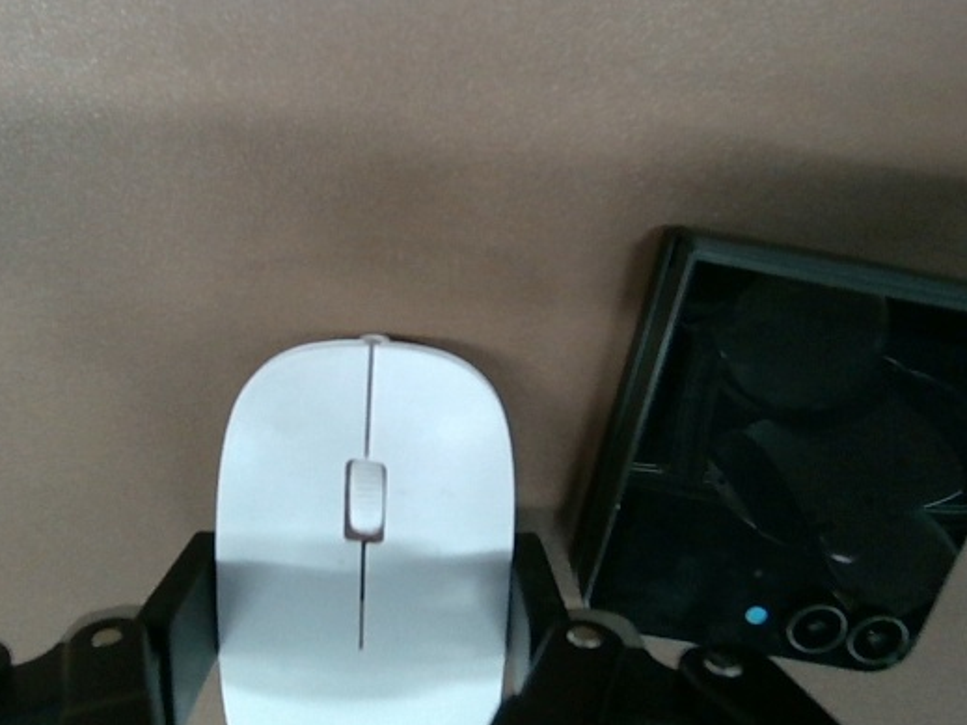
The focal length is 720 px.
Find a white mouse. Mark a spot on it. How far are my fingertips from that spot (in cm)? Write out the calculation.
Where the fingertips would meet: pixel (364, 594), depth ≈ 16.4 cm
White mouse: pixel (364, 526), depth ≈ 13.3 cm
Forward = object depth - fingertip depth = 13.3 - 16.4 = -3.1 cm
Right of the fingertips ≈ 0.2 cm
Down from the fingertips ≈ -2.4 cm
Distance = √(forward² + right² + down²) = √((-3.1)² + 0.2² + (-2.4)²) = 3.9 cm
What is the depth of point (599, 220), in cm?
13.8
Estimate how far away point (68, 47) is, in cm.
13.0
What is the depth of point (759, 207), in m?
0.136
